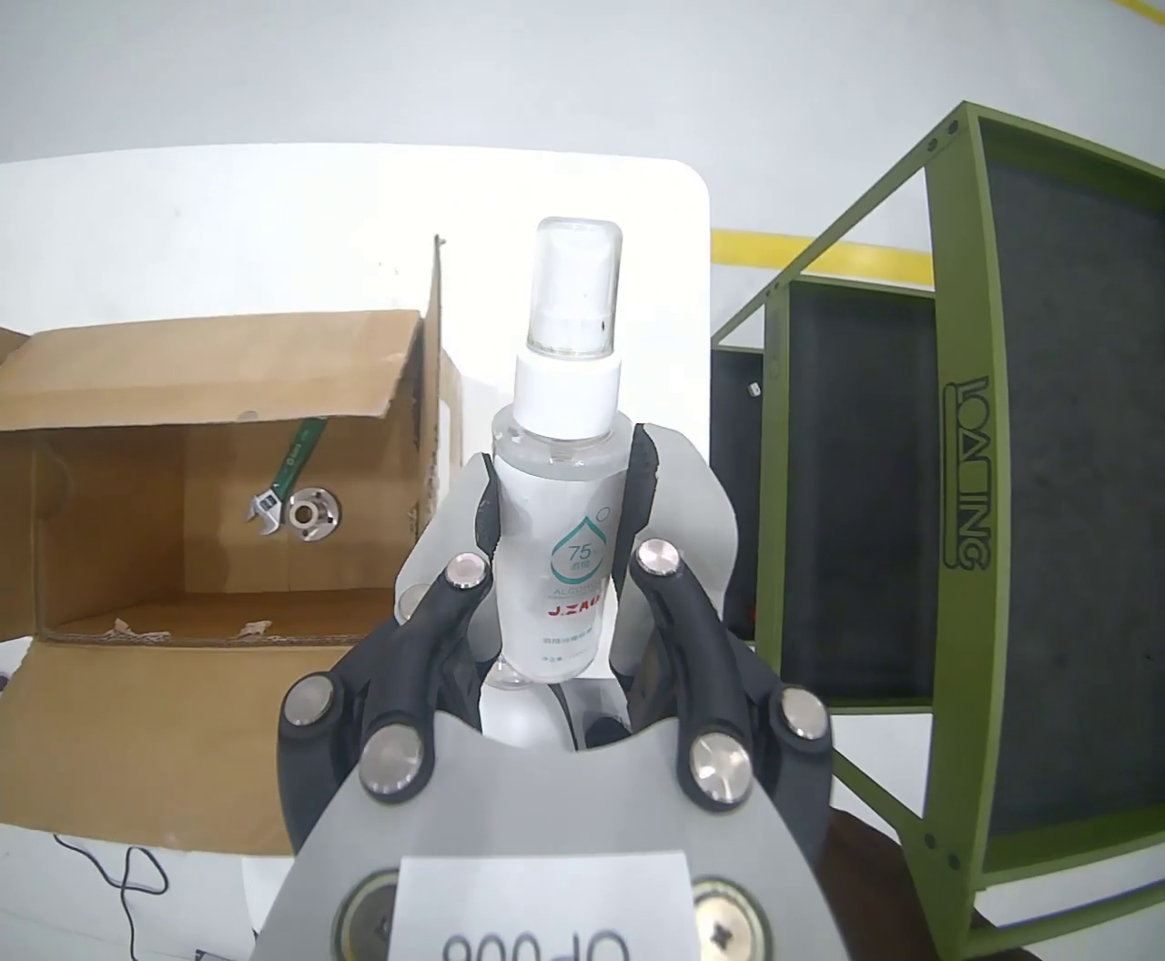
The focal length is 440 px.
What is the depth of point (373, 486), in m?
0.471
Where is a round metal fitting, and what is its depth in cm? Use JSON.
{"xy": [316, 512], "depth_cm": 45.0}
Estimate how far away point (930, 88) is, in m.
1.175
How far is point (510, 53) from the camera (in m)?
1.131
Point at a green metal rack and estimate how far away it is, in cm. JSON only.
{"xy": [957, 456], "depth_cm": 34.5}
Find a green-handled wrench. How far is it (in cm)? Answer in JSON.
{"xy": [293, 475], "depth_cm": 45.9}
